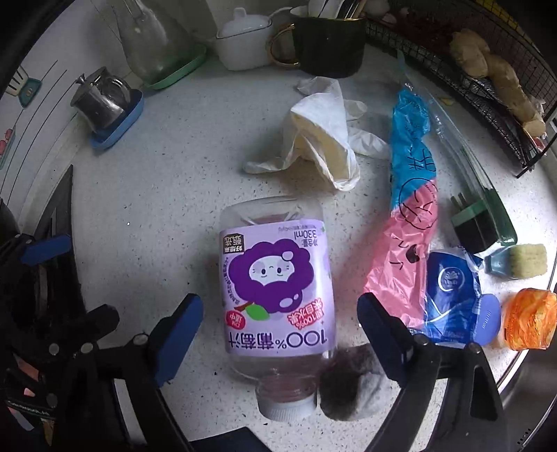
Question: From the viewpoint of this shot, is pixel column 354, row 79 under 45 centimetres away?
Answer: yes

Question: From the viewpoint of this shot, is pixel column 369, row 349 under 20 centimetres away?
Answer: yes

Question: From the viewpoint of this shot, is pixel column 359, row 393 under 20 centimetres away?
Answer: yes

